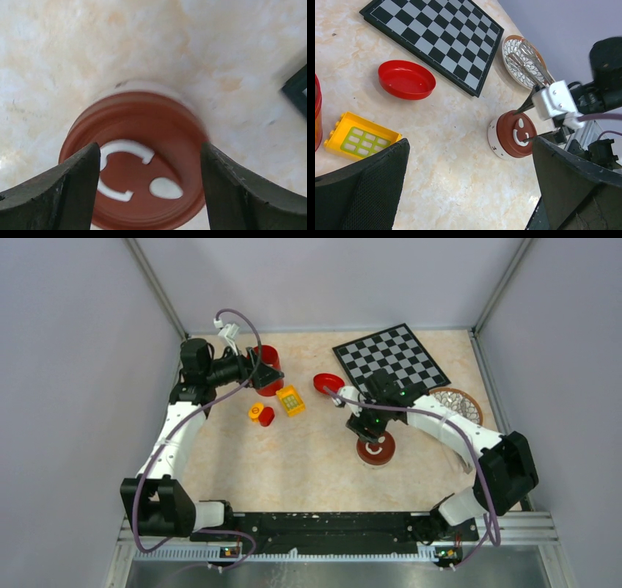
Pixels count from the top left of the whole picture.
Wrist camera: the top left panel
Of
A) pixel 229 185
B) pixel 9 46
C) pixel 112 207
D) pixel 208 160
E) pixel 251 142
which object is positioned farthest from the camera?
pixel 251 142

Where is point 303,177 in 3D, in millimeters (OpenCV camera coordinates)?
(155, 65, 271)

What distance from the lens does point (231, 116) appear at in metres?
0.244

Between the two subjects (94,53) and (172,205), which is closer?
(172,205)

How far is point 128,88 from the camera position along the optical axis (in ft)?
0.768

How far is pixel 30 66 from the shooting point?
0.226m

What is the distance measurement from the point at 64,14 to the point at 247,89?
0.545 ft

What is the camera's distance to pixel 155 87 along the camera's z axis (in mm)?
234

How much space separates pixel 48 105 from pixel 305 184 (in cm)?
26.8

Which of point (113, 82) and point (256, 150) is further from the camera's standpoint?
point (256, 150)

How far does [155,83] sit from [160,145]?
0.227 ft

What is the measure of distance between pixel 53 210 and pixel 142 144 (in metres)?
0.106

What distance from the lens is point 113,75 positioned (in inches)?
9.02

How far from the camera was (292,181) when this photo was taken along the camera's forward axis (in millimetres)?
272

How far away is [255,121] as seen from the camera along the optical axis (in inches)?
9.70

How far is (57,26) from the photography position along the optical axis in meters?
0.214

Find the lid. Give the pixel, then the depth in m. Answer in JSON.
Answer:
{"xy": [142, 118], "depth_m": 0.179}

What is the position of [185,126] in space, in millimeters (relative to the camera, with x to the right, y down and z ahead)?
(22, 7, 182)
